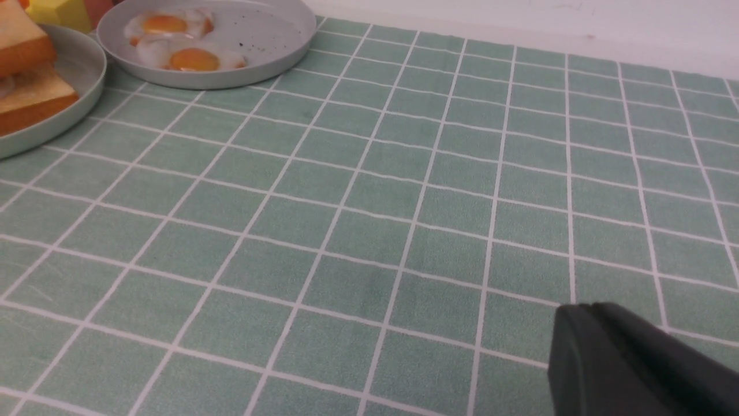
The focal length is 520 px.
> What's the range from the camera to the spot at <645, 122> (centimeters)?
43.0
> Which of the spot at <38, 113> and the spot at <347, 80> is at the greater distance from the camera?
spot at <347, 80>
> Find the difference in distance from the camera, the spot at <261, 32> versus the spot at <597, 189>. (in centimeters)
13.7
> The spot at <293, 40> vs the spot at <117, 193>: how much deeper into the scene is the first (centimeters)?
16.1
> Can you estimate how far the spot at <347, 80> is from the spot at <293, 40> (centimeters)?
8.2
